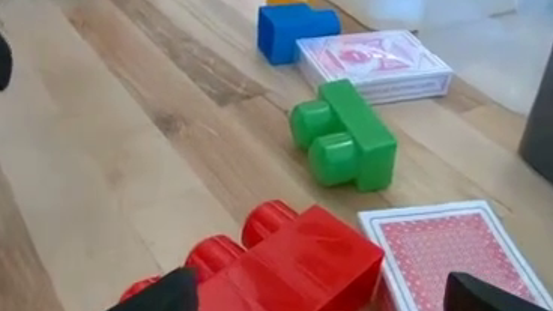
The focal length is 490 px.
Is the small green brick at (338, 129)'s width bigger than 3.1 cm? Yes.
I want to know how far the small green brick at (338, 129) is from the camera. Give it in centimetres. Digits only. 26.5
